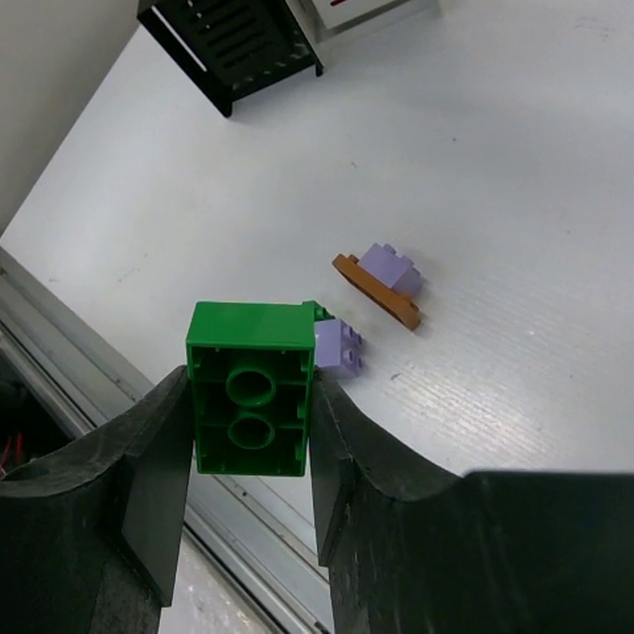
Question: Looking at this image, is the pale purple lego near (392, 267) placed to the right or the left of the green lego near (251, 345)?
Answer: Right

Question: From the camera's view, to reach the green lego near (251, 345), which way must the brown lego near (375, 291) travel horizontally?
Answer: Left

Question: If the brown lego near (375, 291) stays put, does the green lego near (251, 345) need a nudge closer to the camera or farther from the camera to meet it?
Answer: Farther

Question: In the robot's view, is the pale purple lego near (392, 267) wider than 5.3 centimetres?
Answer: No

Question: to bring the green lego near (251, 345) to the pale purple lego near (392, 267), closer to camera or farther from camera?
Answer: Farther

